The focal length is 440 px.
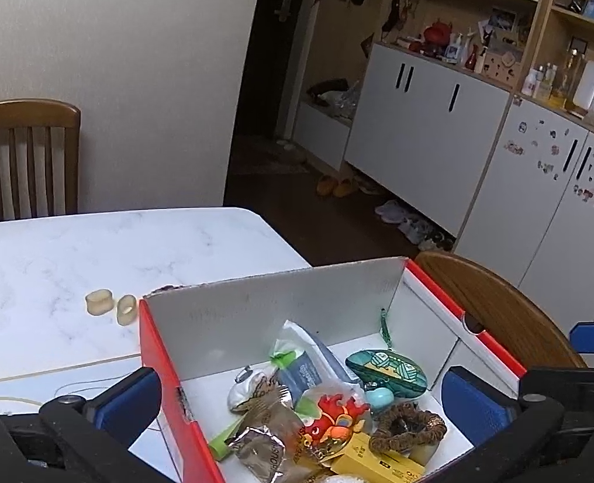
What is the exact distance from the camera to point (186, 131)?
134.8cm

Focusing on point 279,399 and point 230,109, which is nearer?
point 279,399

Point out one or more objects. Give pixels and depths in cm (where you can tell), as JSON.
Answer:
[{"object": "table", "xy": [15, 286], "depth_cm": 44.5}, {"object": "red toy", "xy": [337, 412], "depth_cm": 32.7}, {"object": "brown hair tie", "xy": [410, 427]}, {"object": "yellow carton", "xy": [380, 465], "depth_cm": 31.1}, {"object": "red-edged white cardboard box", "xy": [272, 316], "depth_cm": 40.8}, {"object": "teal pouch", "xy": [386, 371], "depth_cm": 39.6}]

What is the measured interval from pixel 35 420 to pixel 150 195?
1.394m

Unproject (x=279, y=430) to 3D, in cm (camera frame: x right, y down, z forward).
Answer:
(-1.3, 14.3, 31.1)

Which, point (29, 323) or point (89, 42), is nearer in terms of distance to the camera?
point (29, 323)

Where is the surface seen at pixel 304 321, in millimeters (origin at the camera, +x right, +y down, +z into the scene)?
(7, 80, 435)

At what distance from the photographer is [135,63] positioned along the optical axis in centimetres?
113.9

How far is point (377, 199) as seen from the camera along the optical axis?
2.831 metres

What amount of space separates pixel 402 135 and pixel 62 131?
1.828 m

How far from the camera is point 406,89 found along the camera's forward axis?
2.299m

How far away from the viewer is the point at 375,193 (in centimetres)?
282.1

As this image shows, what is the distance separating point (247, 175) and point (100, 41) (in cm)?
175.0

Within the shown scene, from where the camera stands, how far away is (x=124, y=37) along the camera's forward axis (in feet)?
3.535

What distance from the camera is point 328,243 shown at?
225.2 cm

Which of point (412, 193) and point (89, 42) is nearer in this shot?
point (89, 42)

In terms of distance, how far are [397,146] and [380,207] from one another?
41.8 cm

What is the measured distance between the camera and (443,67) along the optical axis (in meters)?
2.075
